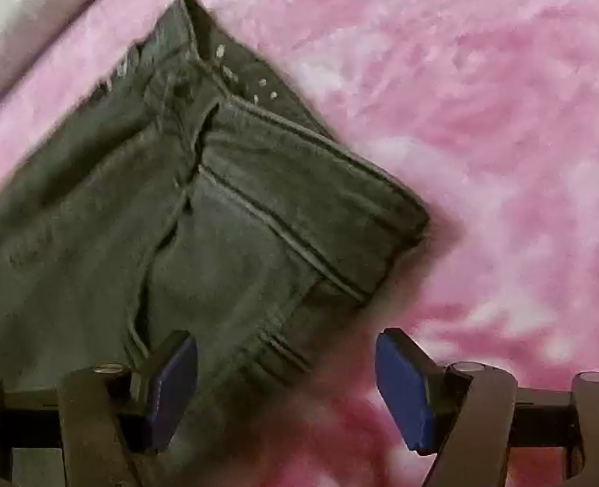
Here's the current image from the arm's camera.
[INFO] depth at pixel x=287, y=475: 20 cm
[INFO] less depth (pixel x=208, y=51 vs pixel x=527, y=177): Pixel x=527, y=177
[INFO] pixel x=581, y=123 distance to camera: 21 cm
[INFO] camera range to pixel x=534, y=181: 21 cm
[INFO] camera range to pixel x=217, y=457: 22 cm
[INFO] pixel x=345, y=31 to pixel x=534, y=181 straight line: 18 cm
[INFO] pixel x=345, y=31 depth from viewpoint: 35 cm
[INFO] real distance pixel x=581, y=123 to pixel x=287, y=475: 18 cm
